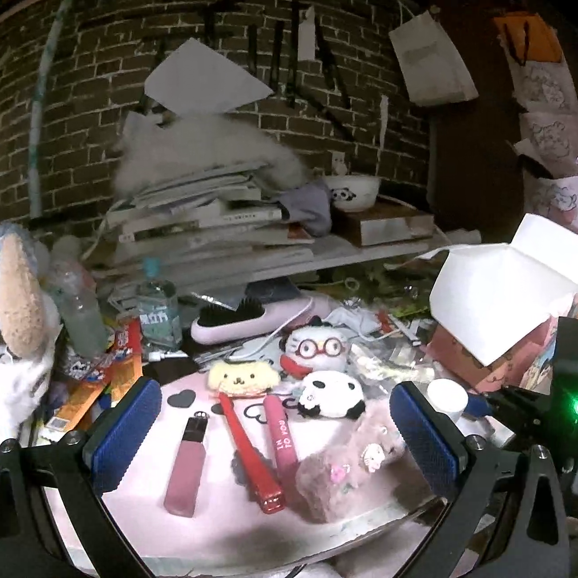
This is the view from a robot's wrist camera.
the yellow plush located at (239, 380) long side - 2.7 inches.
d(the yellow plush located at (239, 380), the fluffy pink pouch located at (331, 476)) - 5.2 inches.
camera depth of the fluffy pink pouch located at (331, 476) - 5.4 inches.
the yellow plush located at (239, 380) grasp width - 1.3 inches.
